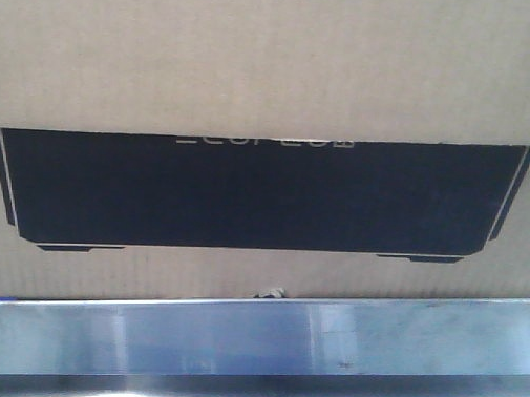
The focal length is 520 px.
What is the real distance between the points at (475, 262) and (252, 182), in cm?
13.5
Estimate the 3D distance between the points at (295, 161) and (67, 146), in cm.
10.8
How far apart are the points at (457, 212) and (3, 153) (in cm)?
22.6
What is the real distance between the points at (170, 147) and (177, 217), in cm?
4.2
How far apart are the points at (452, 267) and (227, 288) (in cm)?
12.4
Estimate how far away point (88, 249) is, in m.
0.275
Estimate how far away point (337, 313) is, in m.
0.295
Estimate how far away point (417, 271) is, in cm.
28.3
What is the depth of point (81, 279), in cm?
28.7
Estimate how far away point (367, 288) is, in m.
0.292
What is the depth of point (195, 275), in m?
0.285
